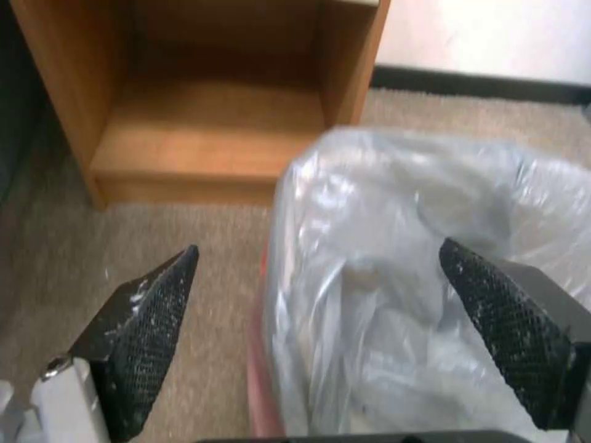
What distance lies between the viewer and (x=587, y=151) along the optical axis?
74.8 cm

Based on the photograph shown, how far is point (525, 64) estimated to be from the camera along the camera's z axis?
78.2cm

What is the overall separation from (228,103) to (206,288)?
0.911 feet

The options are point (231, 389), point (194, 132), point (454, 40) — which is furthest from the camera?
point (454, 40)

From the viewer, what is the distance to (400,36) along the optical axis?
2.295ft

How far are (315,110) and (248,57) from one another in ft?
0.606

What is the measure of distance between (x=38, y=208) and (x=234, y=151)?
33.1cm

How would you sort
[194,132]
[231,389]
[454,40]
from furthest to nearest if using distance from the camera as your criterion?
[454,40], [194,132], [231,389]

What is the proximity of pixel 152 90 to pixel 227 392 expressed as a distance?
1.438 feet

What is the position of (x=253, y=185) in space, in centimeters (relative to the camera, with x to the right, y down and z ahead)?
(-7.1, -5.3, 51.2)

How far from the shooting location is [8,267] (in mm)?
444

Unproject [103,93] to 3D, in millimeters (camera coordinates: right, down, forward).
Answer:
(-313, -164, 483)

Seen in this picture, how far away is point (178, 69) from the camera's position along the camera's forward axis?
1.992 feet

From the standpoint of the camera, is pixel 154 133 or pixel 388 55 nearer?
pixel 154 133

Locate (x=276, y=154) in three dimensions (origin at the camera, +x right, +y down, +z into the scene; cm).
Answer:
(-3.3, -9.7, 53.4)

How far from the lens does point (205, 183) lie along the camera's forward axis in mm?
500

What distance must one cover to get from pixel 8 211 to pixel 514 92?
1146 millimetres

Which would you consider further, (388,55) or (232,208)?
(388,55)

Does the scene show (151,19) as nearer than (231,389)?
No

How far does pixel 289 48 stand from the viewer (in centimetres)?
67.8

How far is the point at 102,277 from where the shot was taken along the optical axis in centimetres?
45.7

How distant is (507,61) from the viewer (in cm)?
76.9

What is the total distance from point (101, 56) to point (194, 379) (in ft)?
1.325
